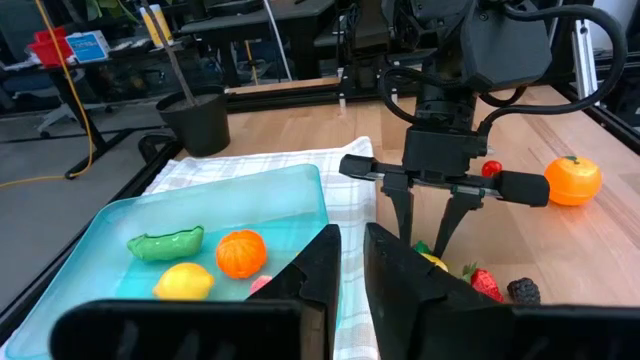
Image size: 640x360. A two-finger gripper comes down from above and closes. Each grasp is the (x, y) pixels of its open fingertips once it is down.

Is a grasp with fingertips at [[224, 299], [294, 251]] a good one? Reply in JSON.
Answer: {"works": false, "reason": "slips"}

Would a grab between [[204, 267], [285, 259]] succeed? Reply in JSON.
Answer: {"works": true}

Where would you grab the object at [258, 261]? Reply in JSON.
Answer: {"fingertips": [[212, 277], [276, 248]]}

